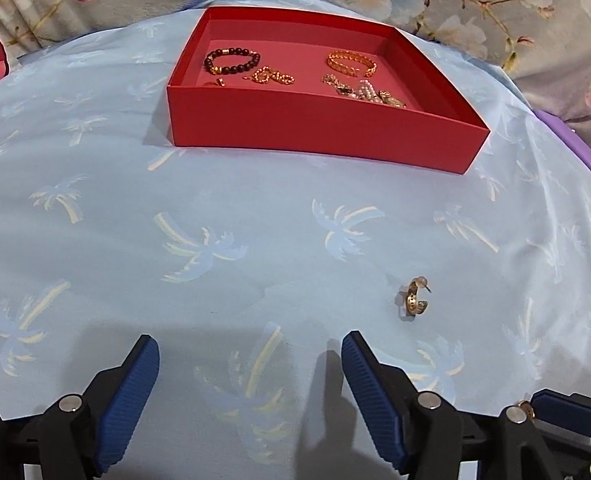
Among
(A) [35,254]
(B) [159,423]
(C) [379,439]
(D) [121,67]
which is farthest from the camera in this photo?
(D) [121,67]

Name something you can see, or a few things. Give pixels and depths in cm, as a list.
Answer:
- red tray [327,130]: 21.2 cm

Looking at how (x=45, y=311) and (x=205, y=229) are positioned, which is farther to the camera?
(x=205, y=229)

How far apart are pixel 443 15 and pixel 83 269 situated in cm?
64.1

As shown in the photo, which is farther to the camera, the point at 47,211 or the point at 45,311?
the point at 47,211

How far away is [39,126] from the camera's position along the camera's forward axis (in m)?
0.212

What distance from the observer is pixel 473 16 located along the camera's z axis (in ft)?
1.397

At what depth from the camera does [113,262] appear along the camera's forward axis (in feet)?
0.454

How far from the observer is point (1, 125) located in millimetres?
211

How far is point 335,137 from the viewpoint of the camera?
0.711 ft

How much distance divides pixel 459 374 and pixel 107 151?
0.254m

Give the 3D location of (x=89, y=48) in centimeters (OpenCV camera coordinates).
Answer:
(-25.9, -26.0, 30.9)

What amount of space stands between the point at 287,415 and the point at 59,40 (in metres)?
0.600

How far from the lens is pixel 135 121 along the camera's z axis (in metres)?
0.227

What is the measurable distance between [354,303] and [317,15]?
362 mm

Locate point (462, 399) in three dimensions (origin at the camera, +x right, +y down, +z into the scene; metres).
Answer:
(0.079, 0.070, 0.122)

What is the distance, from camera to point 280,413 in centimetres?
10.8

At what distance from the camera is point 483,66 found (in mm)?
474
